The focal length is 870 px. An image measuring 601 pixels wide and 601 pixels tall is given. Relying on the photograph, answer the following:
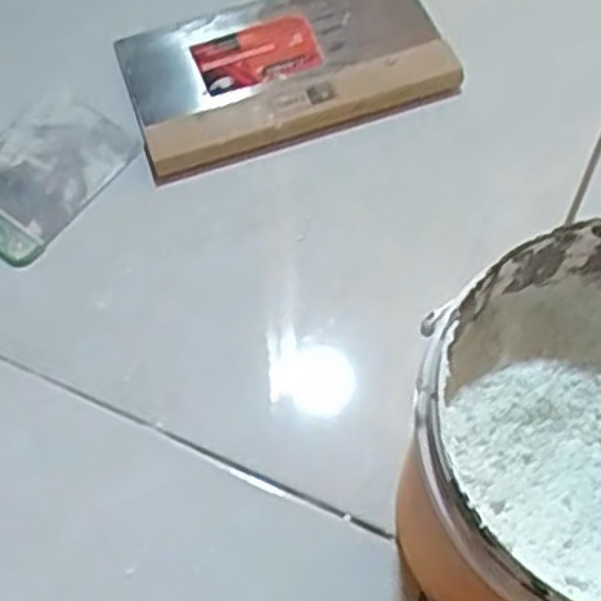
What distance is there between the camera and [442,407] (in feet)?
0.96

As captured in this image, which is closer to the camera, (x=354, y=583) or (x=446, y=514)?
(x=446, y=514)

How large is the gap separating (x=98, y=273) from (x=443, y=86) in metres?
0.24

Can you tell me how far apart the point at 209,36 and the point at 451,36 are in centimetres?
15.6

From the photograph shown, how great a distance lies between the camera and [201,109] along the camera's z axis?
0.56 meters

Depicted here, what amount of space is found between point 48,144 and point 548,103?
1.015 feet

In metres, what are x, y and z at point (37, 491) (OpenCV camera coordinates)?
(-0.140, 0.102, 0.455)

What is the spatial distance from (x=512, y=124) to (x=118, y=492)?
0.32 m

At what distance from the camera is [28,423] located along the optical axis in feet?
1.55

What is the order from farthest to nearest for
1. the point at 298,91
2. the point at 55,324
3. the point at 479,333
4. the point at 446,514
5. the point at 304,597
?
1. the point at 298,91
2. the point at 55,324
3. the point at 304,597
4. the point at 479,333
5. the point at 446,514

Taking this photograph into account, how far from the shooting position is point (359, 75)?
54.8 centimetres

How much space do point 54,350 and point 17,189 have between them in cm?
11.3

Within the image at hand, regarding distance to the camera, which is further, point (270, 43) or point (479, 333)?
point (270, 43)

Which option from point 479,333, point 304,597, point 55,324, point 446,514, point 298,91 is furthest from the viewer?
point 298,91

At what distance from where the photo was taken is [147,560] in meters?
0.44

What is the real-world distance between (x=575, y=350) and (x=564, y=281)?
0.03m

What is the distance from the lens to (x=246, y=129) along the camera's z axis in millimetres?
535

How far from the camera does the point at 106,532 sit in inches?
17.45

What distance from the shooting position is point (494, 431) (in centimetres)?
35.1

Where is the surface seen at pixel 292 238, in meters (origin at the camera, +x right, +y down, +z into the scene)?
(-0.005, -0.036, 0.512)

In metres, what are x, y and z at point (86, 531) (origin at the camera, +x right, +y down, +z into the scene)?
(-0.112, 0.120, 0.445)

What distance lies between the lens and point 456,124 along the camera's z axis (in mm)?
543

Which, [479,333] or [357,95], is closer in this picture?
[479,333]
